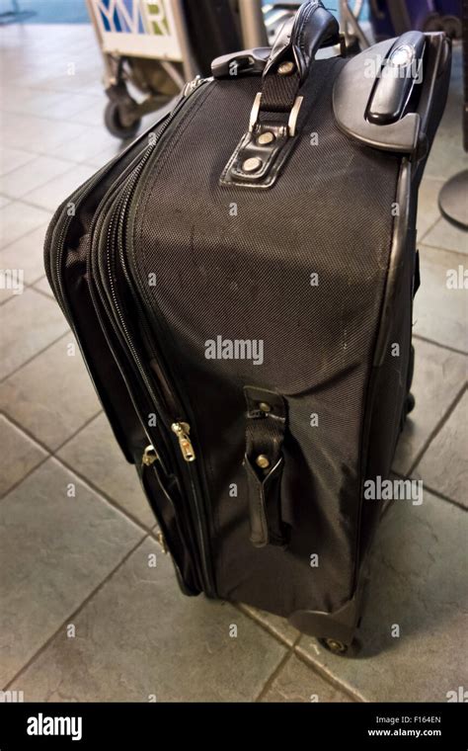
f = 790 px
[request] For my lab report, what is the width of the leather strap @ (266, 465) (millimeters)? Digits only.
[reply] 43
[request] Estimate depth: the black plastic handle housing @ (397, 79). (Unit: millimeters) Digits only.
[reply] 781
